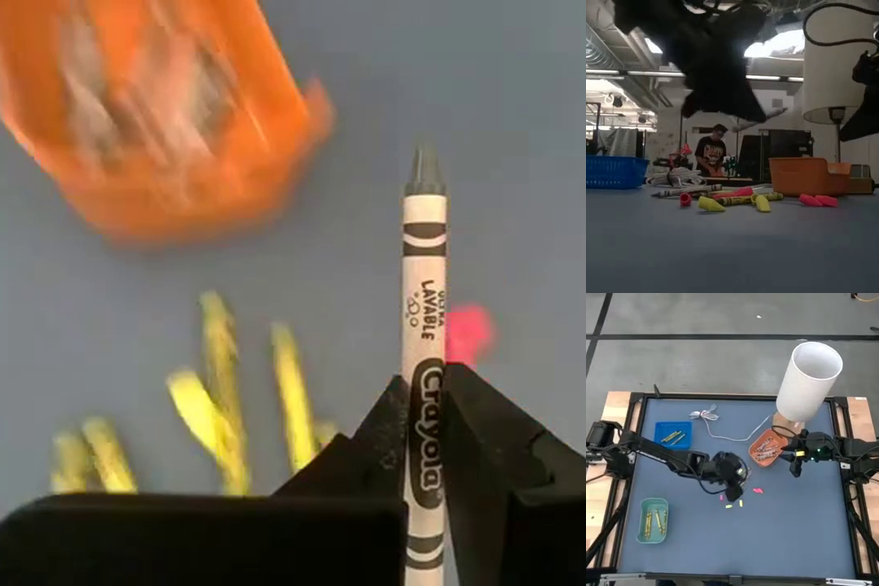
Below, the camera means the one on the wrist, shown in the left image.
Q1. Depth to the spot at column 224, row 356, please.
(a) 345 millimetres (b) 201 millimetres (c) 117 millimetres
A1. b

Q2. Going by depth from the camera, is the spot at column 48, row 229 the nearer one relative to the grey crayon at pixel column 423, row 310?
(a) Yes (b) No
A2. b

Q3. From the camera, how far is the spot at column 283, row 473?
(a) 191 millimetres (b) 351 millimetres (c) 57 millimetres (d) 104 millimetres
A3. a

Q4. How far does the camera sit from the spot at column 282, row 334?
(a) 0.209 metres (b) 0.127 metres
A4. a

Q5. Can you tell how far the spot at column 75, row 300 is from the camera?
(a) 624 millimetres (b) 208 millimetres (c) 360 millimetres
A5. b

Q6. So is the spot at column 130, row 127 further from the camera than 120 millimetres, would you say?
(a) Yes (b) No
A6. a

